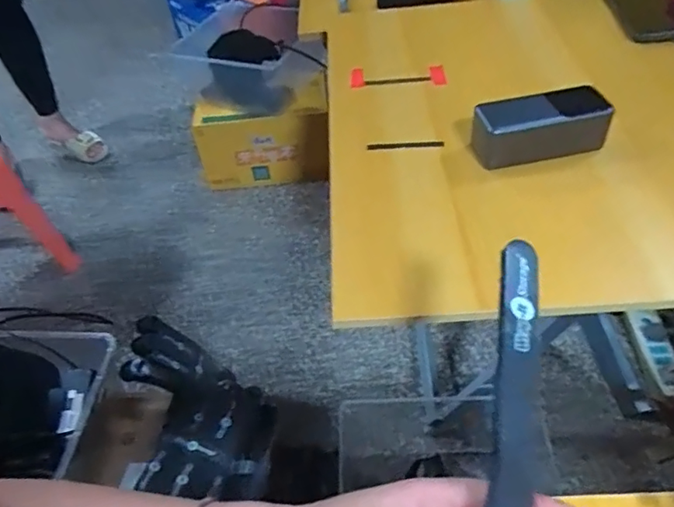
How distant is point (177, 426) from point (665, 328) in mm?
918

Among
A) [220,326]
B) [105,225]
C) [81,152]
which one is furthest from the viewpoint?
[81,152]

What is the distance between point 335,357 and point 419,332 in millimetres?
173

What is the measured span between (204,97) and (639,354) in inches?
49.11

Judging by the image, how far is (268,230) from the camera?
1.352 meters

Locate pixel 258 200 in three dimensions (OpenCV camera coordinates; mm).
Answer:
(-210, -143, 1442)

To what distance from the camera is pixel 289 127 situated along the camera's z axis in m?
1.397

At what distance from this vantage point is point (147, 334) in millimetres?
829

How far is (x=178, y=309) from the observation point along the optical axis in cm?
122.3

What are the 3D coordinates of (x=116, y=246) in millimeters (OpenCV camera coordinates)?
(-587, -18, 1428)

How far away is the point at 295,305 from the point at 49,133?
148.0 cm

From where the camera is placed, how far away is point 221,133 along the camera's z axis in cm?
135.2

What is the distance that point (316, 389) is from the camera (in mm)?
1013

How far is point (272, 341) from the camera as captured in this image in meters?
1.107

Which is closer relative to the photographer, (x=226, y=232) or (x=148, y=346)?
(x=148, y=346)

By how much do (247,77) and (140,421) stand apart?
88.6 cm

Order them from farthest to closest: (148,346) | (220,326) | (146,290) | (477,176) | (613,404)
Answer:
(146,290), (220,326), (613,404), (148,346), (477,176)

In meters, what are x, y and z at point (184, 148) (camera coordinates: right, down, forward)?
(-0.492, -0.337, 1.725)

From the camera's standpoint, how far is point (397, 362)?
103.4 centimetres

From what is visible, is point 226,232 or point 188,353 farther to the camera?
point 226,232

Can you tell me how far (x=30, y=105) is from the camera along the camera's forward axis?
6.607 ft

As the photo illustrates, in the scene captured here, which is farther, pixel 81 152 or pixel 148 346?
pixel 81 152

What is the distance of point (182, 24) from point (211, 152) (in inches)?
45.78
